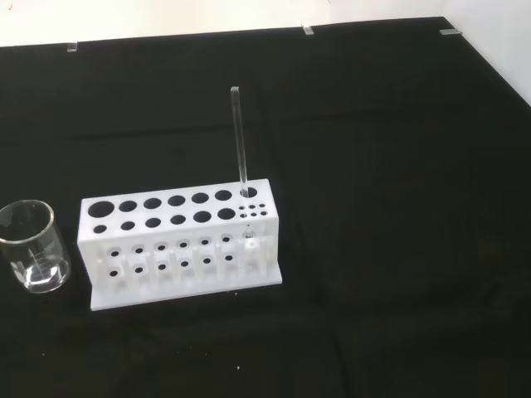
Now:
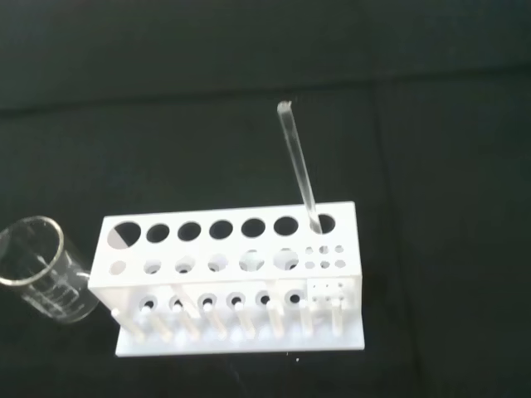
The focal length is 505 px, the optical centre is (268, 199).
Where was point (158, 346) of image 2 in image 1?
[126, 298]
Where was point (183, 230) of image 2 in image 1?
[148, 203]
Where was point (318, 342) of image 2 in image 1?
[249, 281]
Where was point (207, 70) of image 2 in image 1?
[138, 116]
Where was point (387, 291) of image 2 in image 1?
[293, 247]
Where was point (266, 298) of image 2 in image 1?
[207, 260]
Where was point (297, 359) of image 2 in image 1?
[236, 293]
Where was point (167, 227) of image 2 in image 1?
[134, 202]
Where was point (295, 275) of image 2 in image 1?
[234, 222]
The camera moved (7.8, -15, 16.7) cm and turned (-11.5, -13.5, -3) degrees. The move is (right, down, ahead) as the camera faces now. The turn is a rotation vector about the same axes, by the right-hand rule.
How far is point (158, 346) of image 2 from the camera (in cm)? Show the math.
Match in image 1: (126, 298)
Lens distortion: small
With the camera's turn undone = (126, 298) rotated by (11.5, 13.5, 3) degrees = (248, 189)
Disparity in y = 189 - 346 = -157 px
Pixels from centre = 189 - 199 = -10 px
Depth = (focal length × move down - pixels from centre × move ahead) / disparity = (505 × (-15) - (-10) × 16.7) / (-157) = (-7575 - (-167)) / (-157) = -7408 / (-157) = 47.2 cm
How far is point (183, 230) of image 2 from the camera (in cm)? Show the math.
Match in image 1: (148, 203)
Lens distortion: small
With the camera's turn undone = (148, 203) rotated by (11.5, 13.5, 3) degrees = (271, 98)
Disparity in y = 98 - 230 = -132 px
Pixels from centre = 98 - 199 = -101 px
Depth = (focal length × move down - pixels from centre × move ahead) / disparity = (505 × (-15) - (-101) × 16.7) / (-132) = (-7575 - (-1686.7)) / (-132) = -5888.3 / (-132) = 44.6 cm
